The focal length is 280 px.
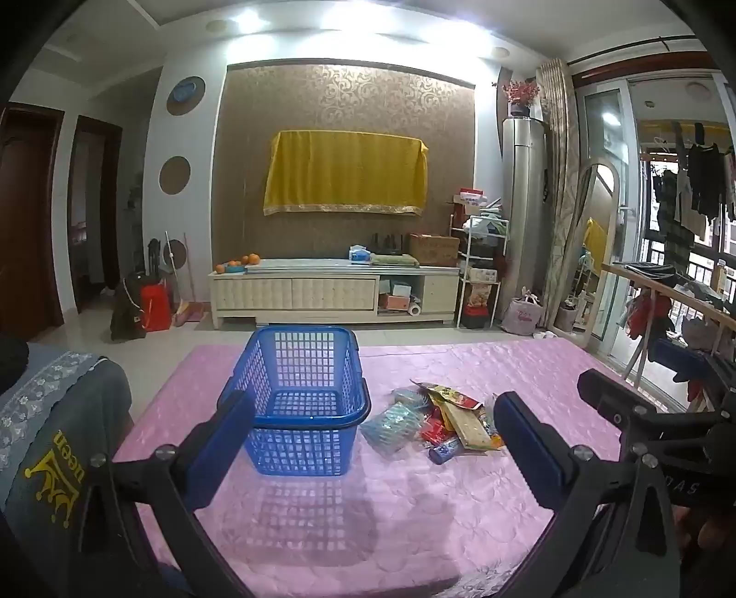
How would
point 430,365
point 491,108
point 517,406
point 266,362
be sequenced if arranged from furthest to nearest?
point 491,108
point 430,365
point 266,362
point 517,406

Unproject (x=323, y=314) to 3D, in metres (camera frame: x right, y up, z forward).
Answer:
(-0.320, -0.034, 1.809)

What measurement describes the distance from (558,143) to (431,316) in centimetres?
172.4

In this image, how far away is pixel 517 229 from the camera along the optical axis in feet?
5.963

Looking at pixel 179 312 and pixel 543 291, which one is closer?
pixel 179 312

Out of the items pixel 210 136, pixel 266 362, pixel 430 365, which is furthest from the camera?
pixel 210 136

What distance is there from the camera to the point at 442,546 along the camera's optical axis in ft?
0.747

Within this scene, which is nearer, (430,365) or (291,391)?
(291,391)

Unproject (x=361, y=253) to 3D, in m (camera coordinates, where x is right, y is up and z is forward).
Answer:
(-0.070, 0.361, 1.799)

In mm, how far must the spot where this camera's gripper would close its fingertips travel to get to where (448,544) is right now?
269

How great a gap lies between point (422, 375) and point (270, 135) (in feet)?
6.405

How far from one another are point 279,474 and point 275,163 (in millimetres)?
1898

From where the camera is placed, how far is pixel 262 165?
173.1 centimetres

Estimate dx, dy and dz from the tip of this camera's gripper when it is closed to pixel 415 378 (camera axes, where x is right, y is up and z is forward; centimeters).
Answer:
(9.0, -11.2, 45.1)

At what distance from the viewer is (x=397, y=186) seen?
6.170 ft

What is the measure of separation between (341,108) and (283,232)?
103.6 centimetres

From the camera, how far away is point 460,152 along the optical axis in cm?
191.5

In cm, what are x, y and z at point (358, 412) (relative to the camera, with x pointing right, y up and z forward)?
(-1.5, -10.9, 28.4)

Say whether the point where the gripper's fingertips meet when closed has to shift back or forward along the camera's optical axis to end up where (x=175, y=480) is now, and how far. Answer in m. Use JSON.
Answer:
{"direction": "back", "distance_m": 0.077}

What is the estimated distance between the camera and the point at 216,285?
161.1cm

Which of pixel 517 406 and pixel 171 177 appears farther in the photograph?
pixel 171 177

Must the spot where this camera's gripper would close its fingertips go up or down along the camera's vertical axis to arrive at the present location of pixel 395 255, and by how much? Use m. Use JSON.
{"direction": "up", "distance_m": 0.418}

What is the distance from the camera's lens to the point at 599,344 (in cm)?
156.6

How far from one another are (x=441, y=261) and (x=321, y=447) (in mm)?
1769

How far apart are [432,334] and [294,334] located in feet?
4.771

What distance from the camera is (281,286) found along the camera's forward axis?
1698 millimetres

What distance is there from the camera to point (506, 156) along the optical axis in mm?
1776
